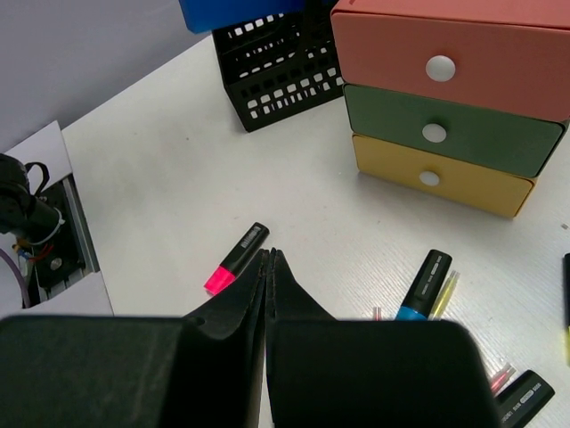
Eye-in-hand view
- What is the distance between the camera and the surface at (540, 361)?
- About 31 cm.
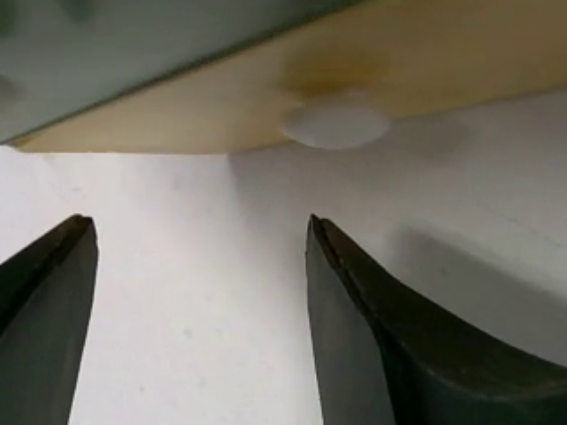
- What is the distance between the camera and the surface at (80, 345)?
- About 13 cm.
